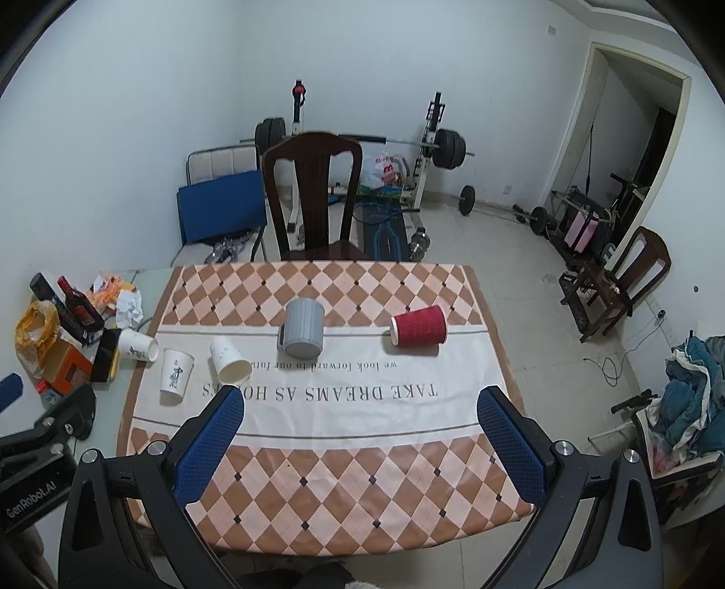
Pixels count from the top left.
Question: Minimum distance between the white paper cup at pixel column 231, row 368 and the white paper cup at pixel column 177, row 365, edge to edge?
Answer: around 0.050 m

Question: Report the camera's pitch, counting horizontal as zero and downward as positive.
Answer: around 47 deg

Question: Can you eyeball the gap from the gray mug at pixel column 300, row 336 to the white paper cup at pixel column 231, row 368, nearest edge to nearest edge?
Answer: around 0.065 m

